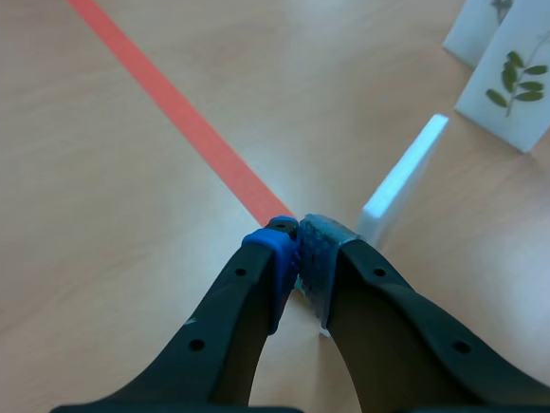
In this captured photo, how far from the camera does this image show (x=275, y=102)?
0.267m

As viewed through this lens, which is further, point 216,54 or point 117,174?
point 216,54

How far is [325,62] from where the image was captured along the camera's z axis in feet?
0.989

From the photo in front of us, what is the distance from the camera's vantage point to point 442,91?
0.295m

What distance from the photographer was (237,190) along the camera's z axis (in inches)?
8.57

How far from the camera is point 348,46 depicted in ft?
1.047

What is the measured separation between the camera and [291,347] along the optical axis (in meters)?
0.169

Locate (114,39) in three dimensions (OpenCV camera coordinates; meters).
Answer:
(-0.126, -0.131, 0.292)

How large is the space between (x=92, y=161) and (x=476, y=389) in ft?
0.724

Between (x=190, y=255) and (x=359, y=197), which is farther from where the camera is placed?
(x=359, y=197)

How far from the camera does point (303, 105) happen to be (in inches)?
10.53

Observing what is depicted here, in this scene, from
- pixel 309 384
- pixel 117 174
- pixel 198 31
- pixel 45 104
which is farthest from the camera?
pixel 198 31

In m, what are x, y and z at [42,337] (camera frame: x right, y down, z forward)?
(-0.102, 0.058, 0.160)

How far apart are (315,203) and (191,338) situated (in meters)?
0.156

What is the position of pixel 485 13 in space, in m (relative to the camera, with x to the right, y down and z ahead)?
(0.166, -0.152, 0.298)

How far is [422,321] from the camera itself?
0.237 ft

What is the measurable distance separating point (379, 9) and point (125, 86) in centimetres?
25.1

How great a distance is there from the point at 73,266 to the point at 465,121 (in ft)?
0.899

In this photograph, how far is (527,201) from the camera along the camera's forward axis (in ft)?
0.773

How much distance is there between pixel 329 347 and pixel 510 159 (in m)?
0.189

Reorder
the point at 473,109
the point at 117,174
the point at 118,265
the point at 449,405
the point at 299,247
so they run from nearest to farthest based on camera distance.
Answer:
the point at 449,405
the point at 299,247
the point at 118,265
the point at 117,174
the point at 473,109

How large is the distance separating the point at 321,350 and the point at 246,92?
184 millimetres
